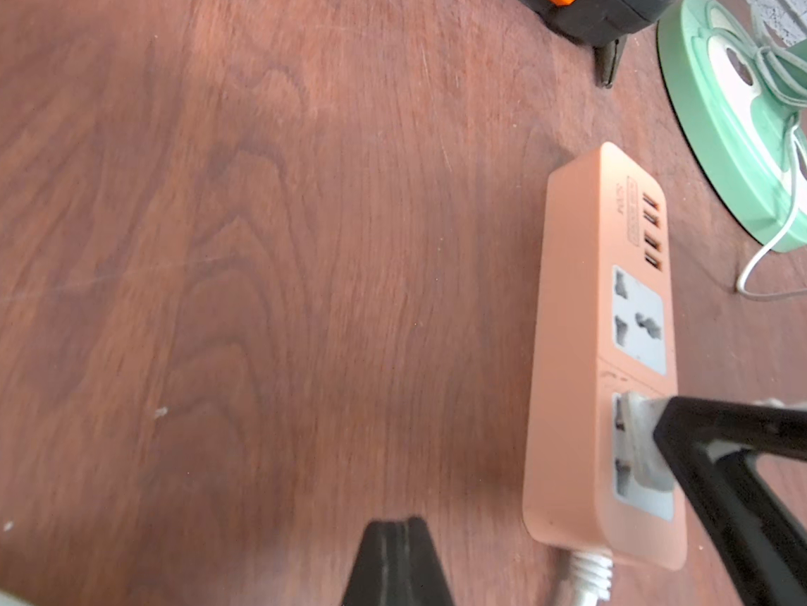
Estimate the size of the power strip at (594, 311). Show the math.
Actual size ~ 14.2 cm
Endpoints: (587, 153), (605, 553)
Apparent size = sqrt((605 - 587)**2 + (553 - 153)**2) = 400 px
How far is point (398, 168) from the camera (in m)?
0.175
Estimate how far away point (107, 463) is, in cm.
10.3
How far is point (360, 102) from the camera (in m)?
0.174
